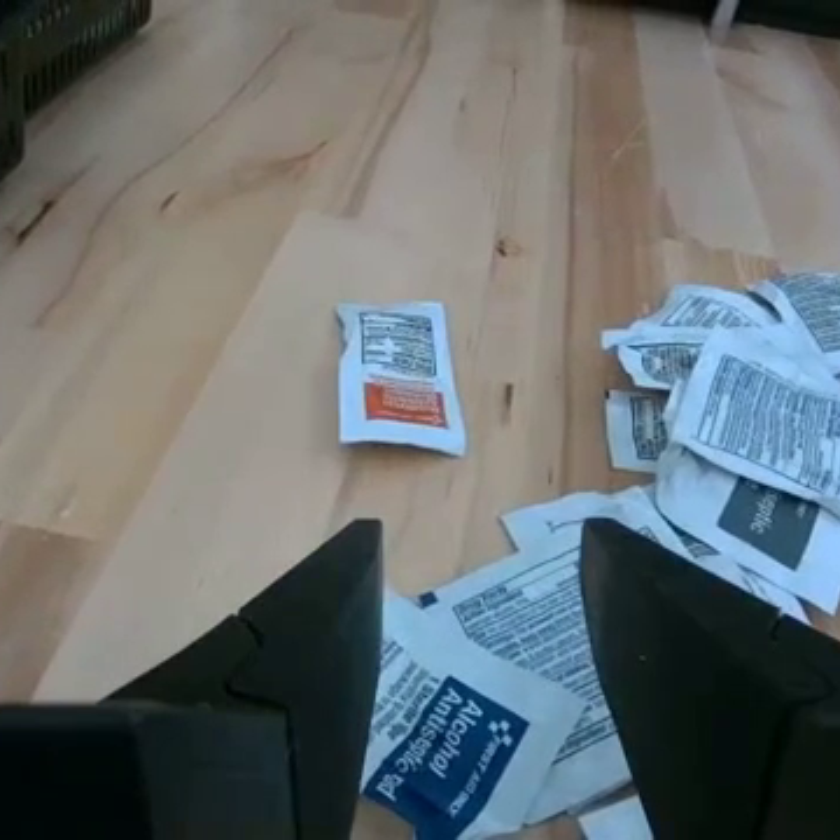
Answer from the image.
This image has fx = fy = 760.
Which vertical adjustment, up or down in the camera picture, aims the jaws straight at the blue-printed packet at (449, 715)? down
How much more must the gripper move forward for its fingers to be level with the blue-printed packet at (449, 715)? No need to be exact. 18 mm
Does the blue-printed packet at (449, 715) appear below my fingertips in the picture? yes
